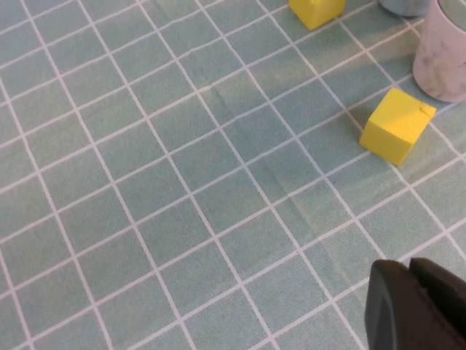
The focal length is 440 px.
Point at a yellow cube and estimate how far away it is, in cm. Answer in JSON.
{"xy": [394, 127], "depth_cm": 31.1}
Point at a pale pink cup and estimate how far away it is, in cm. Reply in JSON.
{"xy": [439, 71], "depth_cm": 32.6}
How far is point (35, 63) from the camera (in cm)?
39.9
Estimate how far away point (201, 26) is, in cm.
40.7
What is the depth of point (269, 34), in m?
0.399
